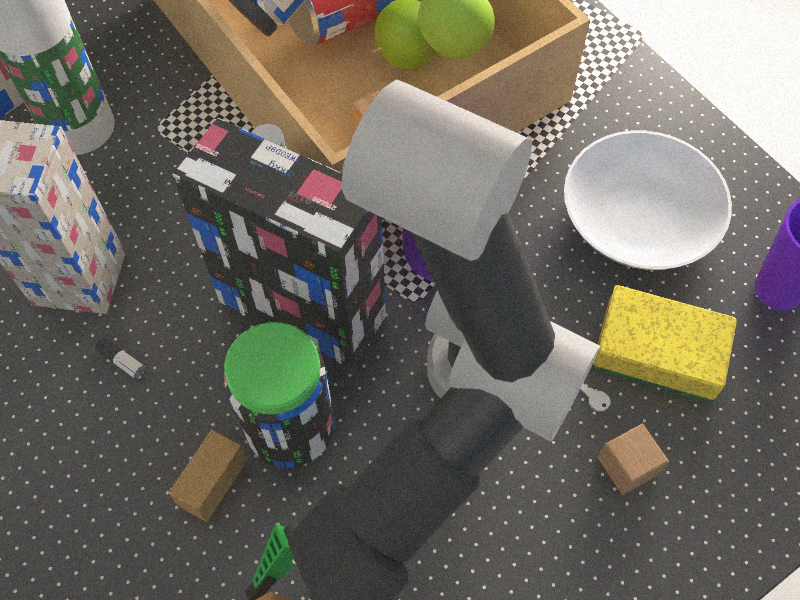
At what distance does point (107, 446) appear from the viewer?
2.760ft

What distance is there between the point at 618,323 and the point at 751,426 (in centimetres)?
15.0

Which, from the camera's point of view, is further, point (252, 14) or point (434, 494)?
point (252, 14)

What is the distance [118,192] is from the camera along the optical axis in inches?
38.16

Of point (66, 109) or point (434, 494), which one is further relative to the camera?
point (66, 109)

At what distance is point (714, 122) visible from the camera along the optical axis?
1009 millimetres

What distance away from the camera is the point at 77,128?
3.144 feet

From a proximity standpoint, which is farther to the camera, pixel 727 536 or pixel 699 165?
pixel 699 165

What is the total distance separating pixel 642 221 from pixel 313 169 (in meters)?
0.382

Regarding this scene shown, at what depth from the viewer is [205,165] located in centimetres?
72.5

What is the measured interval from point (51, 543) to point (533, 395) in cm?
47.8

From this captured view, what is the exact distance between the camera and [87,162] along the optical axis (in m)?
0.987

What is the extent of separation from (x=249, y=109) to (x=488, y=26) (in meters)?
0.260

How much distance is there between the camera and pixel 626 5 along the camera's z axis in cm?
214.7

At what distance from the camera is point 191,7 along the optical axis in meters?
0.965

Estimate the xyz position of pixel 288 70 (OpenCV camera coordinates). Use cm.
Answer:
(-12.3, -25.3, 104.0)

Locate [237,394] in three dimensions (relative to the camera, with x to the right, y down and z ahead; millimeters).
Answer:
(-123, 72, 715)
